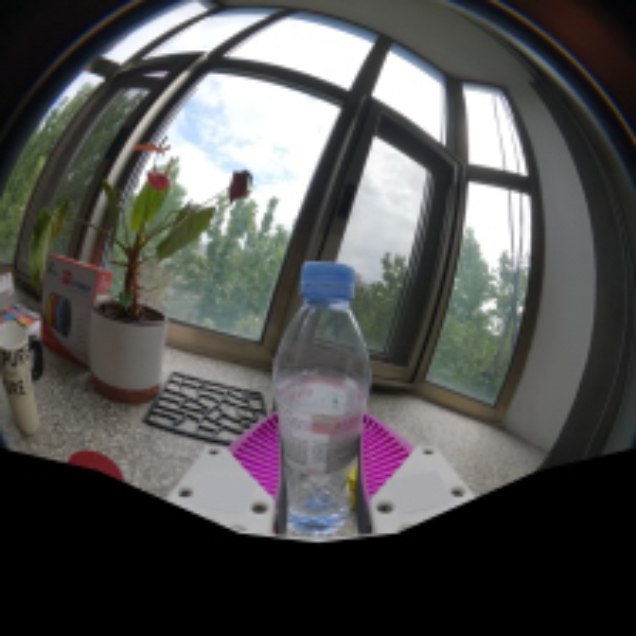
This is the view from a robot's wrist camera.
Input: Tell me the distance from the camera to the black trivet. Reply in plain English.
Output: It's 408 mm away.
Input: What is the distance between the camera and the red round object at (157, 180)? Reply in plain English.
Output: Maybe 310 mm.
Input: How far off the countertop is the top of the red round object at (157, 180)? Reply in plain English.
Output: Its top is 400 mm up.
